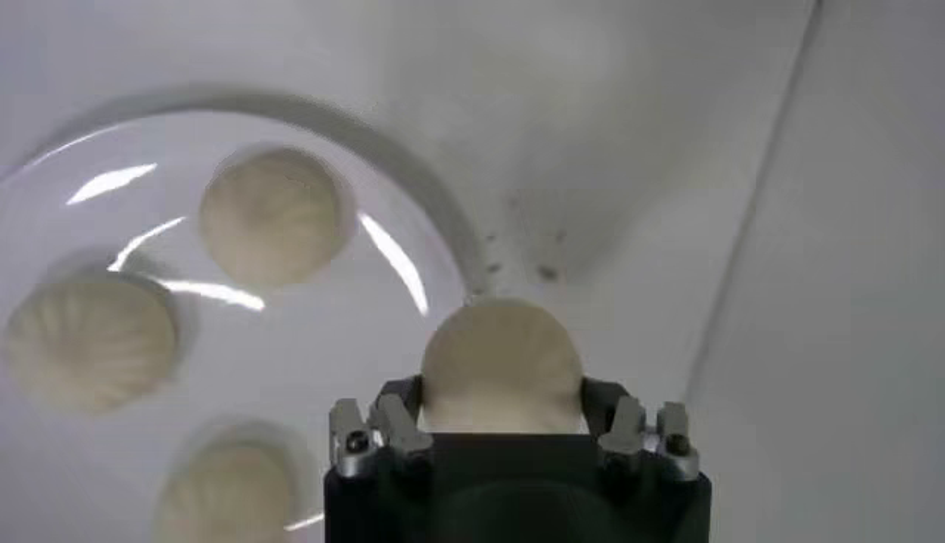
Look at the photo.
Query: 200 millimetres: is the steamed baozi at (270, 223) wider than that? (yes/no)
Result: No
Query: How far does the plate at (293, 347) sit from the steamed baozi at (270, 223) (millimeters)? Roughly is fine. Write numbers in words.
Result: Ninety-four millimetres
